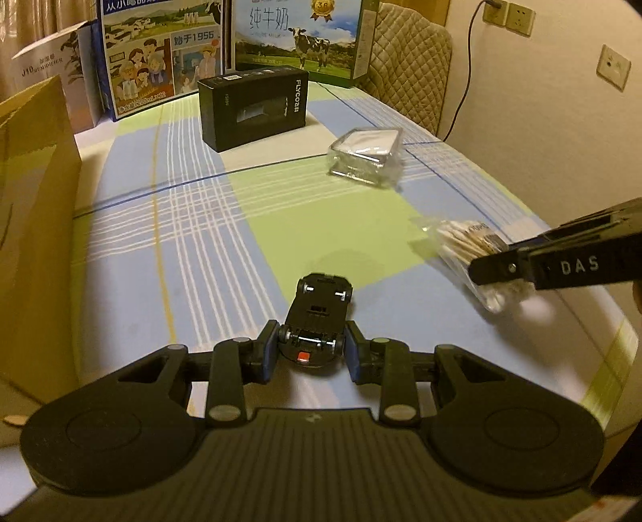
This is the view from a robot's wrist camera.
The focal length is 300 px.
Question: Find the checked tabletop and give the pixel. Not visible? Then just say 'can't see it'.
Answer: (361,224)

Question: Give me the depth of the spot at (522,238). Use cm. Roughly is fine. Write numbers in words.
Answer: Twenty-six centimetres

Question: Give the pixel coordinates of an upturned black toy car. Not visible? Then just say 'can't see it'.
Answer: (318,317)

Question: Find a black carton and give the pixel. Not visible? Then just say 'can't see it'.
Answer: (254,107)

